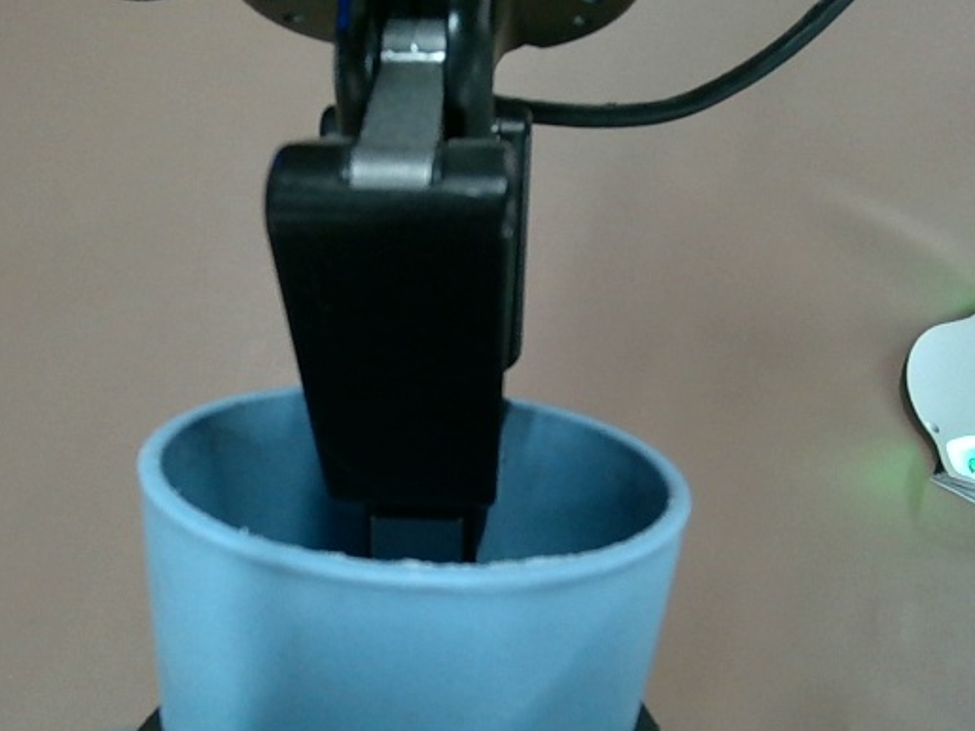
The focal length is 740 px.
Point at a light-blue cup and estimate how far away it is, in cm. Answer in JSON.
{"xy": [375, 718], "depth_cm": 7.7}
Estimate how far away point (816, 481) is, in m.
0.654
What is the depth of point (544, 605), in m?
0.076
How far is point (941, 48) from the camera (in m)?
0.839
